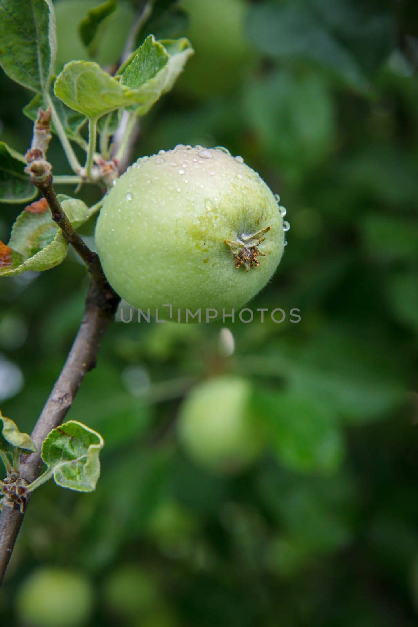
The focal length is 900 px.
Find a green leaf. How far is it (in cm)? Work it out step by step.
Pixel: (131, 84)
Opposite edges: (59, 98), (192, 54)
Apparent size = √((192 − 59)² + (98 − 54)²) = 140 px
Real size ≈ 4.0 cm
Depth = focal length × real size / apparent size = 900 × 4.0 / 140 = 25.7 cm
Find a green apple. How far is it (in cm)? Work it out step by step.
Pixel: (190, 232)
Opposite edges: (96, 243), (282, 221)
Apparent size = √((282 − 96)² + (243 − 221)²) = 187 px
Real size ≈ 5.7 cm
Depth = focal length × real size / apparent size = 900 × 5.7 / 187 = 27.4 cm
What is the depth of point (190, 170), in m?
0.271
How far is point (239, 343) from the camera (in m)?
0.645
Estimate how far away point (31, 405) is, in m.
0.517
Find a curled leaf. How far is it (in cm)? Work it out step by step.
Pixel: (73, 456)
Opposite edges: (65, 423), (82, 491)
Apparent size = √((82 − 65)² + (491 − 423)²) = 70 px
Real size ≈ 2.0 cm
Depth = focal length × real size / apparent size = 900 × 2.0 / 70 = 25.7 cm
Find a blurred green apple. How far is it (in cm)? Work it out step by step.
Pixel: (220, 425)
Opposite edges: (212, 380), (230, 472)
Apparent size = √((230 − 212)² + (472 − 380)²) = 94 px
Real size ≈ 5.6 cm
Depth = focal length × real size / apparent size = 900 × 5.6 / 94 = 53.6 cm
